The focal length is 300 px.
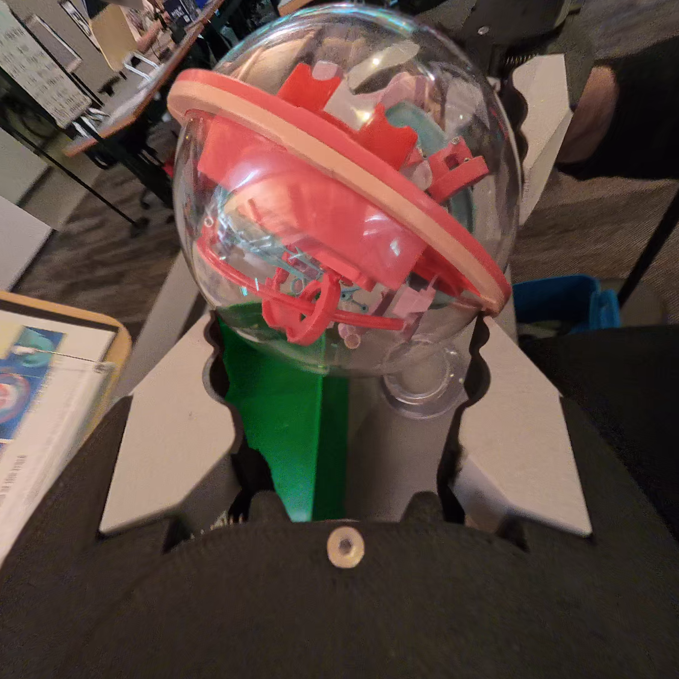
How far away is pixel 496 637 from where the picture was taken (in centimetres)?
4.0

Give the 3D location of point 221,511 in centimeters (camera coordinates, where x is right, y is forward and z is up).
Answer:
(-2.7, 7.1, -3.9)

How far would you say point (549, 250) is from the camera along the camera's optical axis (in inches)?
44.32

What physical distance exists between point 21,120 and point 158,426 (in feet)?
21.098

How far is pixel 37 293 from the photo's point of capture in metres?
3.247

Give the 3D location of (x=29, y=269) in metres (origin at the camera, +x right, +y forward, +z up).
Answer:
(-3.727, 3.762, 0.848)

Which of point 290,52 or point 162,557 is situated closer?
point 162,557

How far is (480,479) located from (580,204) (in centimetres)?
153.4

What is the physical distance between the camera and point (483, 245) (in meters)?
0.104

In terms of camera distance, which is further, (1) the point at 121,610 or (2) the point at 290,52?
(2) the point at 290,52

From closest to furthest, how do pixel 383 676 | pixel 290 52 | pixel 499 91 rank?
1. pixel 383 676
2. pixel 290 52
3. pixel 499 91

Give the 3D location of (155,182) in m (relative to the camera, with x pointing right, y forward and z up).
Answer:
(-1.378, 2.315, 1.186)

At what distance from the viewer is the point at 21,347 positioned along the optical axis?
1.198 ft

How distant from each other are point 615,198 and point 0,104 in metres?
6.009

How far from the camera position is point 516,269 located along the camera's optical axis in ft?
3.782

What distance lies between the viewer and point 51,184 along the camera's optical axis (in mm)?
4389

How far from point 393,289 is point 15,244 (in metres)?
5.227

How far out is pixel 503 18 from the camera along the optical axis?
0.550 ft

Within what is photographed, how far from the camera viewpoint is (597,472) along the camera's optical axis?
6.3cm

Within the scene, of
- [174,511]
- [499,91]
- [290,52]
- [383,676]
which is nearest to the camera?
[383,676]

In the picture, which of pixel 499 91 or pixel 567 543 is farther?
pixel 499 91

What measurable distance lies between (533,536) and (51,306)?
20.97 inches

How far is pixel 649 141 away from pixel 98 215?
4727 mm
